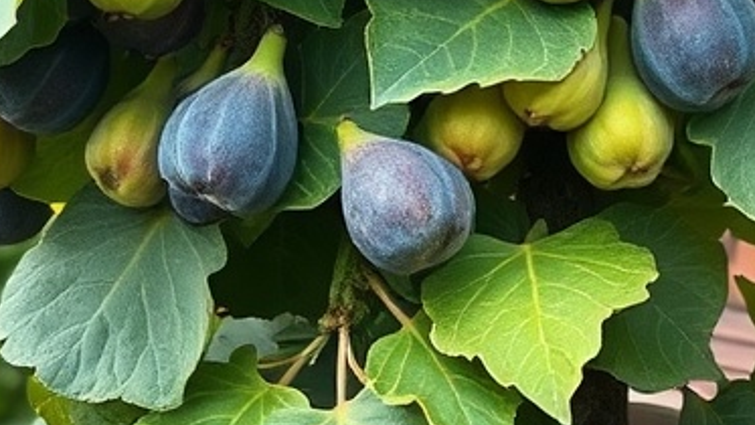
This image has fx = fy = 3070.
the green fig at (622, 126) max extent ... 0.07 meters.
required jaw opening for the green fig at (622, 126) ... 0.04 meters.
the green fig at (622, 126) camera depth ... 1.28 meters.
